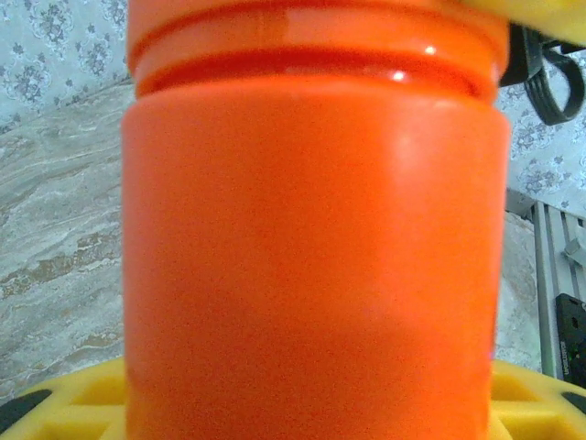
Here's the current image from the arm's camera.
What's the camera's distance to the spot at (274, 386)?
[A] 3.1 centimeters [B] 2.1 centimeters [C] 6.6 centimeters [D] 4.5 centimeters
D
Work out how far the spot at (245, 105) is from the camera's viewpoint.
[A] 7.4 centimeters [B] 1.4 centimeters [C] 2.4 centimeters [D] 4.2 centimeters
D
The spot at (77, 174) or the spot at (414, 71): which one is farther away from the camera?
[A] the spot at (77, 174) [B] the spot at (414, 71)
A
